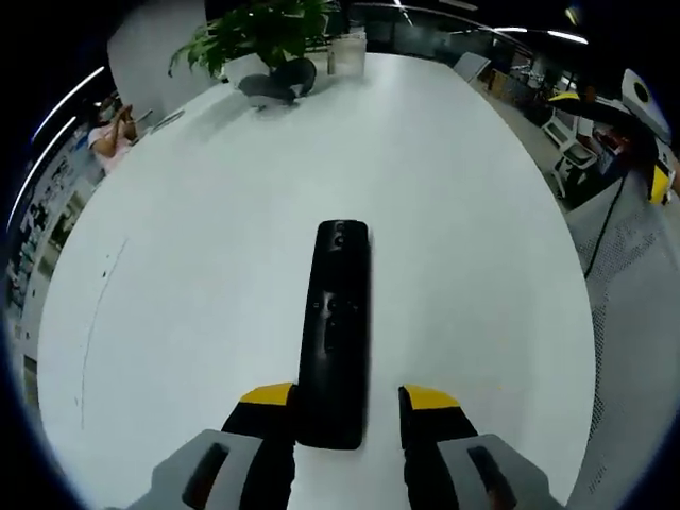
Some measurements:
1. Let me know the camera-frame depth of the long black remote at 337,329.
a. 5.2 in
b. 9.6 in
a
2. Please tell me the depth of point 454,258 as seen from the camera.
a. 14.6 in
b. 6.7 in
b
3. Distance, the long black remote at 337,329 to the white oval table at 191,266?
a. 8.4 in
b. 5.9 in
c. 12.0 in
b
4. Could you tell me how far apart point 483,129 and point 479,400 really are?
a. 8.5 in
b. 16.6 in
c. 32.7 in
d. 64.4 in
b
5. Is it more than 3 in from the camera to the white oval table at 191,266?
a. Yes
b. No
a
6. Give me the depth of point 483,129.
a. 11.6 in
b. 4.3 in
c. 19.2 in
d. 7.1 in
a
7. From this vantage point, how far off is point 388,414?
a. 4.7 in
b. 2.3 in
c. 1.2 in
a
